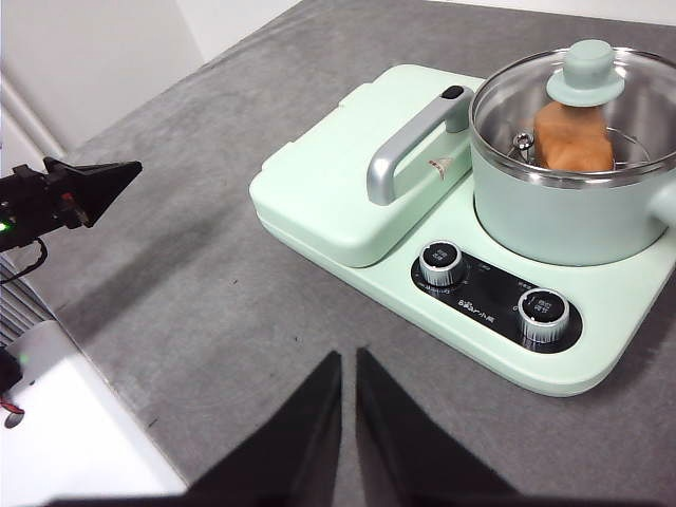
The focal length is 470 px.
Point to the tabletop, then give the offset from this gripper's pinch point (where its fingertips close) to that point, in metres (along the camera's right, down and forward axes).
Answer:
(212, 286), offset (-0.146, 0.008, 0.396)

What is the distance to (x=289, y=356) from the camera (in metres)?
0.437

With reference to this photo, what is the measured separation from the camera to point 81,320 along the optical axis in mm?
532

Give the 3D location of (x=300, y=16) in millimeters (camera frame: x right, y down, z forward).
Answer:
(-92, -474, 961)

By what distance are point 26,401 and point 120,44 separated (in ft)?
4.099

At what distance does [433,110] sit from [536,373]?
23.2 centimetres

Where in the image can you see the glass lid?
(586,100)

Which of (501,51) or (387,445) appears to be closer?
(387,445)

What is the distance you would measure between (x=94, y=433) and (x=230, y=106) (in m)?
0.534

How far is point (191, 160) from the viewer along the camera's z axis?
70.1cm

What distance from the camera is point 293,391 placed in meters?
0.413

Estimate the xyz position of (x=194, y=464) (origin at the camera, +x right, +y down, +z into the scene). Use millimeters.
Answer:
(-124, 173, 390)

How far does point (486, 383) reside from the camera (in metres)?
0.377

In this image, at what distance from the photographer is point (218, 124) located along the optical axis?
75.1 cm

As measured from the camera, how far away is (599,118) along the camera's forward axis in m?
0.338

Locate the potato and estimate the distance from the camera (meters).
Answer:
(573, 138), 0.335 meters

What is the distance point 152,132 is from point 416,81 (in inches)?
18.62

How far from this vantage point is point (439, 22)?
31.55 inches

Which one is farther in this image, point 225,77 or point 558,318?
point 225,77

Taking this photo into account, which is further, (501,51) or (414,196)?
(501,51)

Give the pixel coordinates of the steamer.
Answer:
(570, 206)
